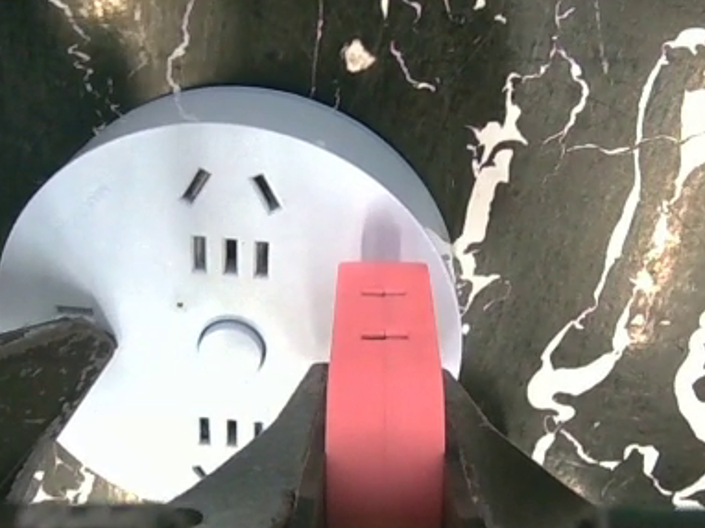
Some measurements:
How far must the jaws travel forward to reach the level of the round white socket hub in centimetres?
About 2.0 cm.

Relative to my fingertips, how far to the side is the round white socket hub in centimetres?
3.6 cm to the left to line up with the round white socket hub.

